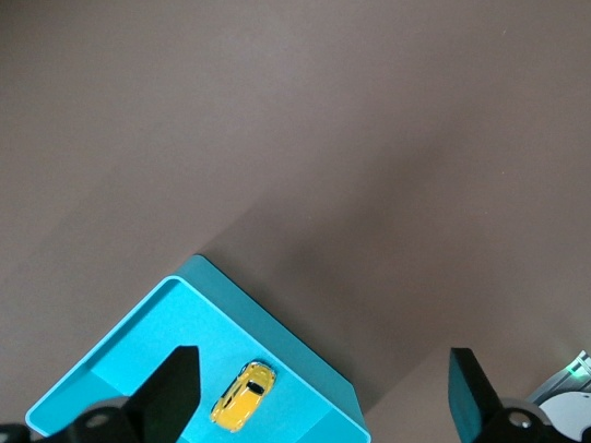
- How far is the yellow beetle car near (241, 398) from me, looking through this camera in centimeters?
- 56.6 centimeters
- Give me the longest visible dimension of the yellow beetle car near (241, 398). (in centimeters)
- 10.2 centimeters
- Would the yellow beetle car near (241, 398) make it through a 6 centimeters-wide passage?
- yep
